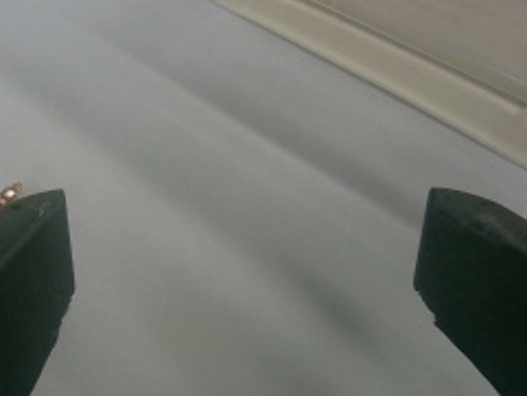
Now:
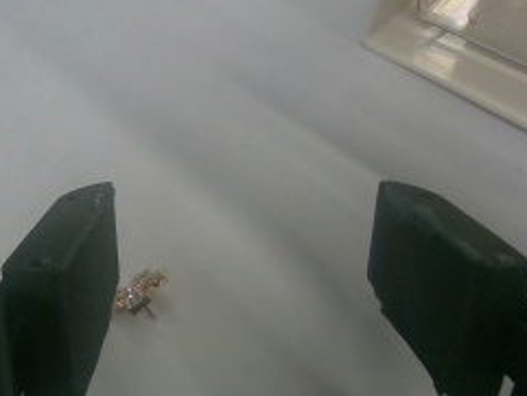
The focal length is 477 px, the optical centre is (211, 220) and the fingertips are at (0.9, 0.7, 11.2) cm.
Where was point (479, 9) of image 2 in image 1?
out of view
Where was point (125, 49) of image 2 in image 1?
[4, 10]
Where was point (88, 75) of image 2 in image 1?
out of view
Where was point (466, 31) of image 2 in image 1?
out of view
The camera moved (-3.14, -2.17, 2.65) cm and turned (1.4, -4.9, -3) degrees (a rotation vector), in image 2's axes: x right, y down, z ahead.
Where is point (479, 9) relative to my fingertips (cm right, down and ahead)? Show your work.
Same point in image 1: out of view, so can't triangulate
Depth by eye ≈ 16.4 cm
Right of the camera = (x − centre x) × depth / focal length = (479 − 211) × 16.4 / 477 = 9.2 cm
Down from the camera = (y − centre y) × depth / focal length = (9 − 220) × 16.4 / 477 = -7.3 cm
From the fingertips = (right, down, depth) − fingertips = (9.2, -7.3, 16.4) − (0.9, 0.7, 11.2) = (8.3, -8.0, 5.2) cm
Between the fingers? no
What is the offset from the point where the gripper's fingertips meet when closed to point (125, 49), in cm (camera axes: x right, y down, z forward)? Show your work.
Same point in image 1: (4, 10)
Lens distortion: small
With the camera's turn undone = (4, 10) rotated by (-1.4, 4.9, 3) degrees = (63, 21)
Disparity in x = 63 − 125 = -62 px
Pixels from centre = 63 − 211 = -148 px
Depth = (focal length × move right − pixels from centre × move ahead) / disparity = (477 × (-3.14) − (-148) × 2.65) / (-62) = (-1497.78 − (-392.2)) / (-62) = -1105.58 / (-62) = 17.8 cm
Right of the camera = (x − centre x) × depth / focal length = (125 − 211) × 17.8 / 477 = -3.2 cm
Down from the camera = (y − centre y) × depth / focal length = (49 − 220) × 17.8 / 477 = -6.4 cm
From the fingertips = (right, down, depth) − fingertips = (-3.2, -6.4, 17.8) − (0.9, 0.7, 11.2) = (-4.1, -7.1, 6.6) cm
Between the fingers? no
